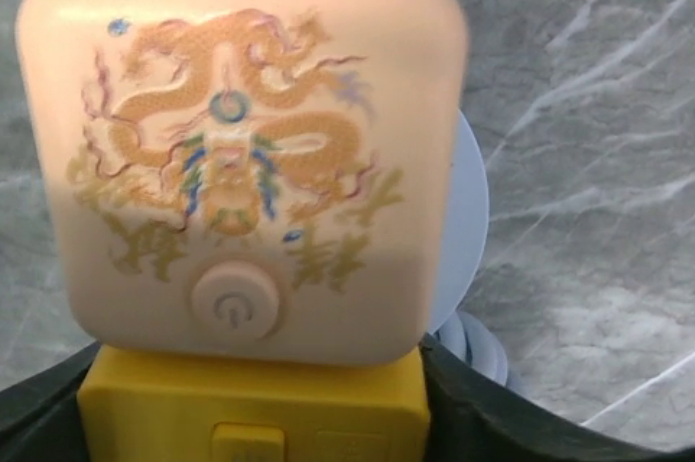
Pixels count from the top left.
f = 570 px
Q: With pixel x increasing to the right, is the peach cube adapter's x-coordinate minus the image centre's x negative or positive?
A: negative
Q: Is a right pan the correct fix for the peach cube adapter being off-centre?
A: no
